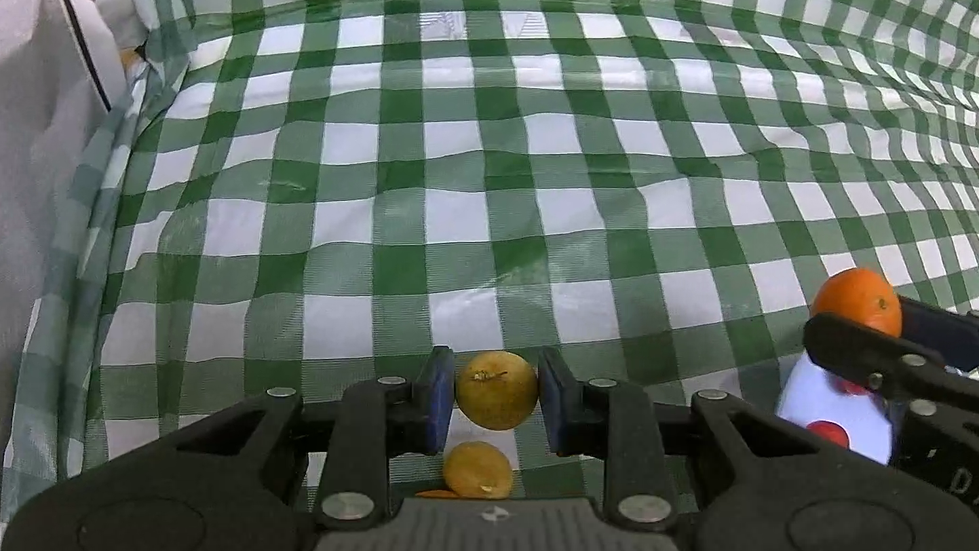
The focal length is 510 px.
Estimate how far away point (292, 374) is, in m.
0.212
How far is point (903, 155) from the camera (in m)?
0.355
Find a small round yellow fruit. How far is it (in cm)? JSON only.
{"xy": [496, 385], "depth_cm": 13.6}
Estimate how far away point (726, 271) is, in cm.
27.2
